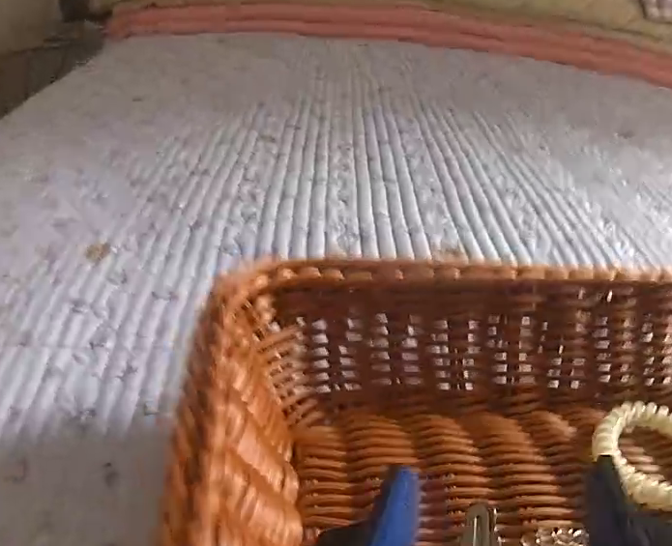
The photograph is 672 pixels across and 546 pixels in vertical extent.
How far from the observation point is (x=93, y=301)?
31.2cm

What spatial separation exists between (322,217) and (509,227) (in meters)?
0.13

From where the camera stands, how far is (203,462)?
147 millimetres

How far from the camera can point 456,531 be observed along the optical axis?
183 mm

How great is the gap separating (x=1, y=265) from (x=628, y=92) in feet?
2.98

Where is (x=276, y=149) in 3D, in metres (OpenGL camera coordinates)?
(-0.054, 0.105, -0.503)

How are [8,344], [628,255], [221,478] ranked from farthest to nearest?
1. [628,255]
2. [8,344]
3. [221,478]

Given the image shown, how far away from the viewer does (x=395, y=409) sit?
236 mm

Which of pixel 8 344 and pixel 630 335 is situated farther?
pixel 8 344

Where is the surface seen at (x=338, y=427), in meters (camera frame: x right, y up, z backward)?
(0.000, -0.060, -0.228)

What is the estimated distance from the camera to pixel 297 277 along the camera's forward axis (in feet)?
0.72

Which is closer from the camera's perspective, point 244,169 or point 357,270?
point 357,270

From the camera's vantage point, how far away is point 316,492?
7.90 inches

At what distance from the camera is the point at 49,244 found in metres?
0.36

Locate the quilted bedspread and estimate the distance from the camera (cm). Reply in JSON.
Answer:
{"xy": [215, 234], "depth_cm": 37.4}

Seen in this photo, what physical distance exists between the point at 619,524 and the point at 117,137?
535mm

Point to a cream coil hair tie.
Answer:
(657, 456)

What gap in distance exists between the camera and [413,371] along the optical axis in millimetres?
234

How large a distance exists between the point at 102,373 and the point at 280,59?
617mm
